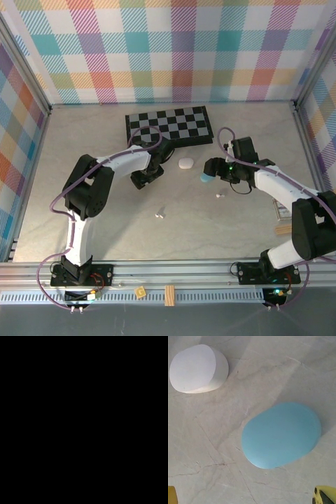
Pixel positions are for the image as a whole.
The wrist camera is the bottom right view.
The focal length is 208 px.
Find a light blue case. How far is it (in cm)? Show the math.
Location: (281, 434)
Endpoints: (267, 409), (294, 460)
Size in pixels = √((294 - 267)² + (460 - 409)²) = 58 px
Real size ≈ 4.0 cm
Depth = focal length × real size / size in pixels = 208 × 4.0 / 58 = 14.3 cm
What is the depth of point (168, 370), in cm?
24.2
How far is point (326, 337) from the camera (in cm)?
15.1
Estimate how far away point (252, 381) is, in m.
0.183
